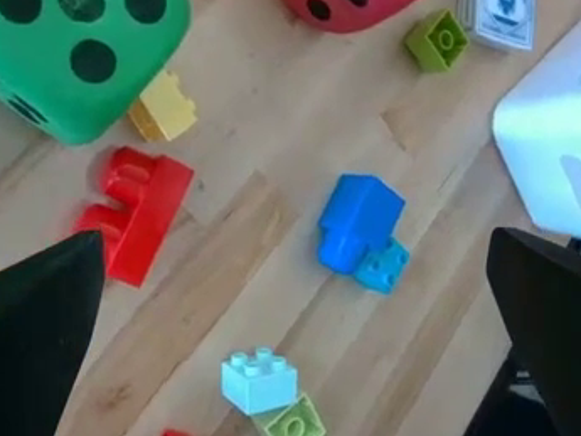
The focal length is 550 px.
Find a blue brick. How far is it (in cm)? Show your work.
Location: (260, 391)
Edges: (223, 388), (297, 372)
Apparent size = √((297 - 223)² + (388 - 372)²) = 76 px
Physical size ≈ 4.3 cm
Distance from the camera = focal length × physical size / apparent size = 550 × 4.3 / 76 = 31.1 cm
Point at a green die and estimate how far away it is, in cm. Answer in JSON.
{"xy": [58, 7], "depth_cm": 19.8}
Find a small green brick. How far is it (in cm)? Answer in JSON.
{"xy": [290, 428], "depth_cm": 31.9}
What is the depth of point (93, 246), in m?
0.101
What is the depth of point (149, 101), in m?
0.262
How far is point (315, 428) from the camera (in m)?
0.322
